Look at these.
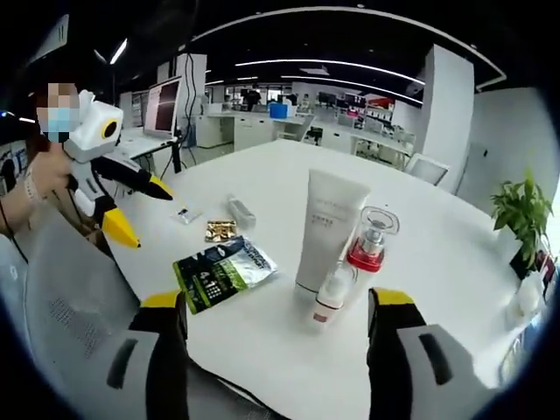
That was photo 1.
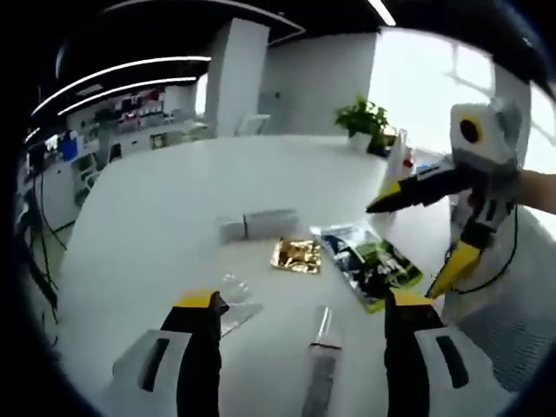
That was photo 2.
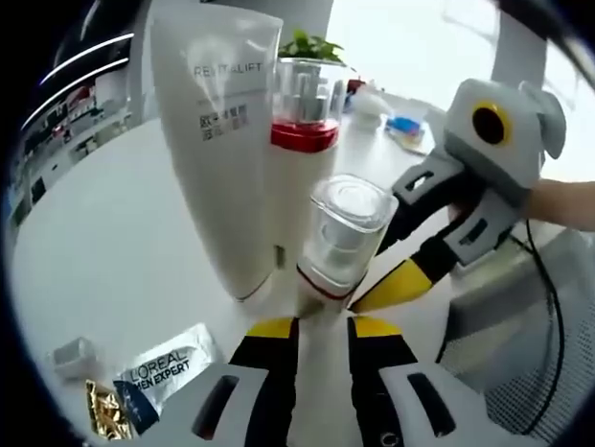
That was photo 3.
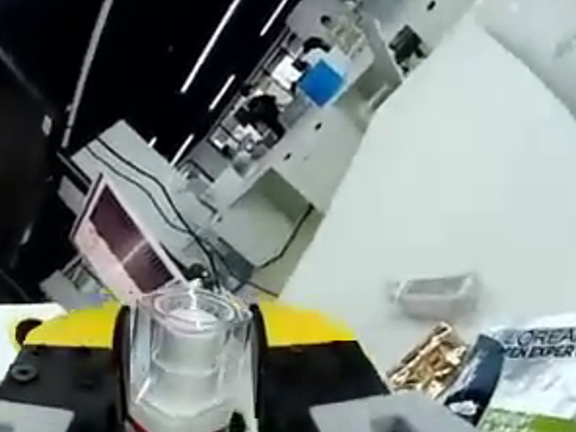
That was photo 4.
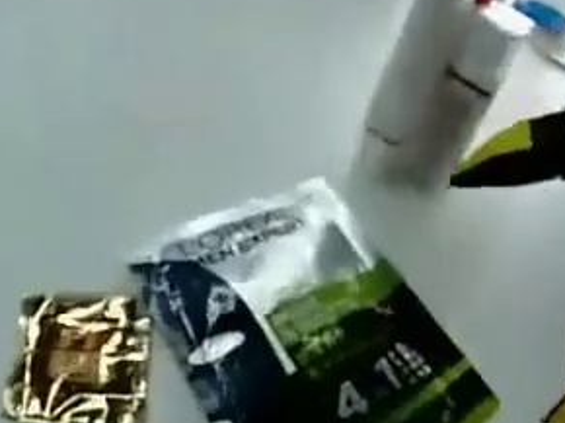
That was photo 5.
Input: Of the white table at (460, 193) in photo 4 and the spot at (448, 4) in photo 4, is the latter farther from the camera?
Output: yes
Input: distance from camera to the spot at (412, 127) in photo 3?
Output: 56.7 centimetres
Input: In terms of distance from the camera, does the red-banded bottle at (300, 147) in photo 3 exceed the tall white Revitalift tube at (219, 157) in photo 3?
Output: yes
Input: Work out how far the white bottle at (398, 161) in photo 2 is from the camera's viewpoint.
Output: 27.8 centimetres
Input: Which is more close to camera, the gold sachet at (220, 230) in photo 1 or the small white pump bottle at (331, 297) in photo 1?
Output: the small white pump bottle
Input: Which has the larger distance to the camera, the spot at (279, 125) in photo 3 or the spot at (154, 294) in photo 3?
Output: the spot at (154, 294) in photo 3
